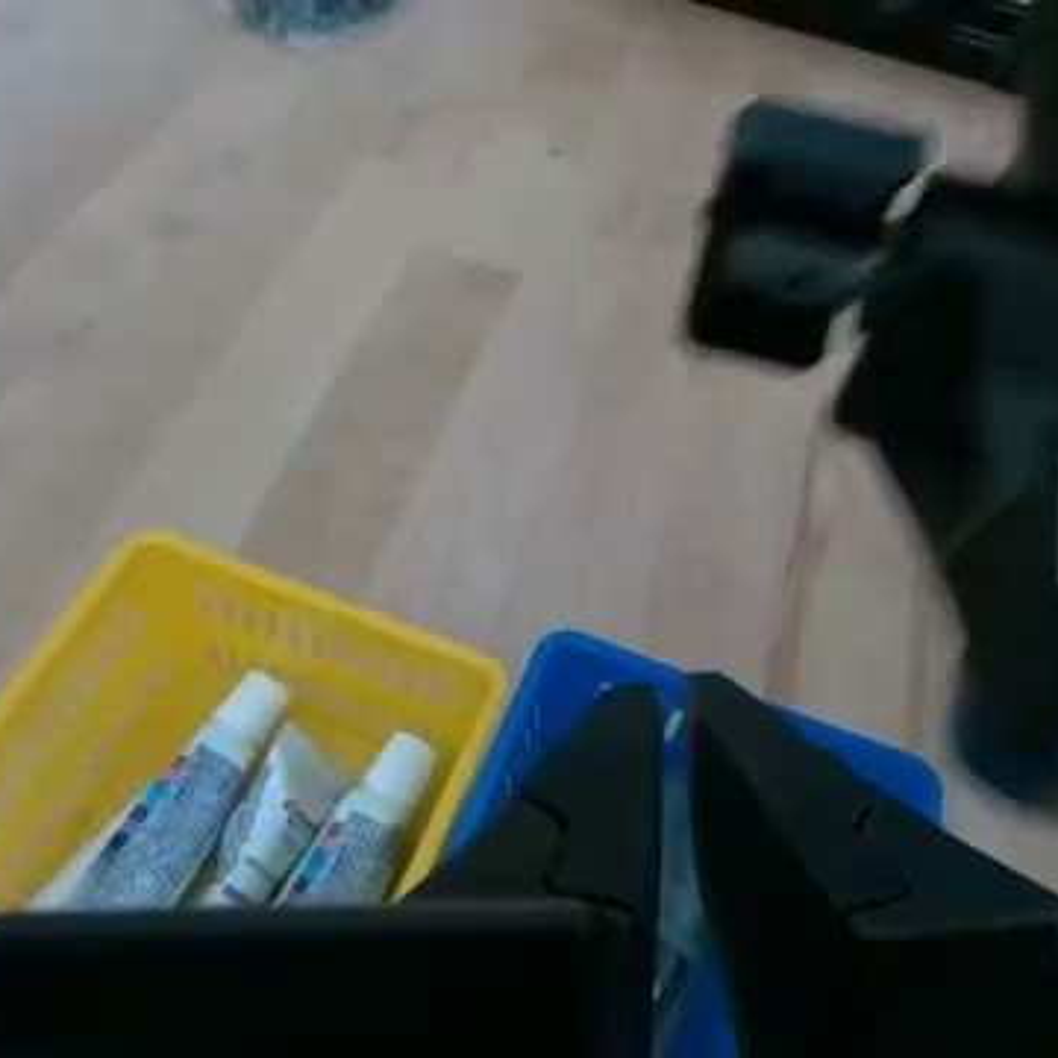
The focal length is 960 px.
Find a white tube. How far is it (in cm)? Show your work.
Pixel: (298, 789)
Endpoints: (239, 808), (308, 848)
Apparent span = sqrt((308 - 239)**2 + (848 - 808)**2) = 80 px
Physical span ~ 2.1 cm
Distance = focal length * physical span / apparent span = 960 * 2.1 / 80 = 25.2 cm
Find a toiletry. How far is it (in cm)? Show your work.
Pixel: (142, 865)
Endpoints: (150, 786), (210, 843)
Apparent span = sqrt((210 - 150)**2 + (843 - 786)**2) = 83 px
Physical span ~ 2.3 cm
Distance = focal length * physical span / apparent span = 960 * 2.3 / 83 = 26.6 cm
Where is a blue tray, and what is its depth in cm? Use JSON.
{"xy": [580, 662], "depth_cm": 25.7}
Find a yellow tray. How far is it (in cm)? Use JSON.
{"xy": [180, 618], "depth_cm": 28.1}
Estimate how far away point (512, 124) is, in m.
0.489
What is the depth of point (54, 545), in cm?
31.9
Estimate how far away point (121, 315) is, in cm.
38.2
